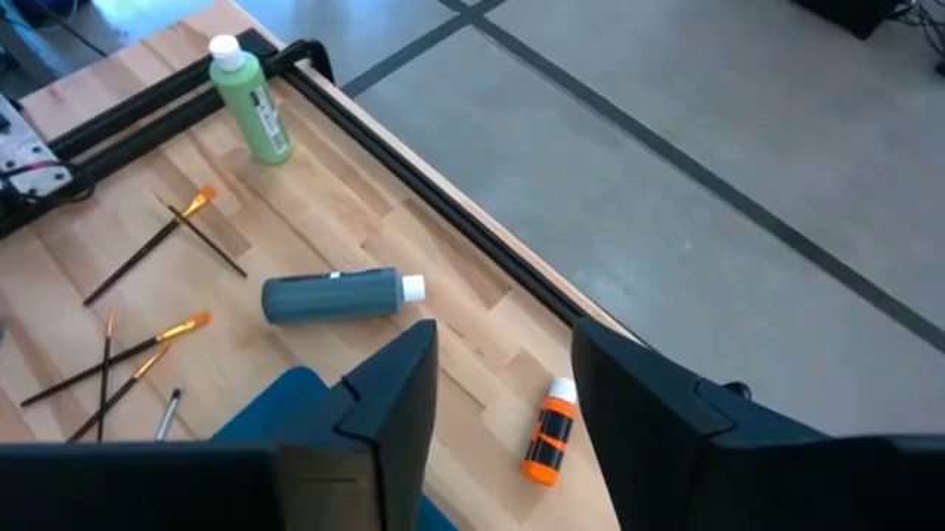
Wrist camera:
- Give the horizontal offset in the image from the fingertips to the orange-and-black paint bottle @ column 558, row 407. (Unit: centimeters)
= right: 7.4
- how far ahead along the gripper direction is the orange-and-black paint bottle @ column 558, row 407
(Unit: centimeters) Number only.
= 28.7
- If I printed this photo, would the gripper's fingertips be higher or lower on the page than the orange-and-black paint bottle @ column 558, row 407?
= higher
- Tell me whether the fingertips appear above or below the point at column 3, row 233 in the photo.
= below
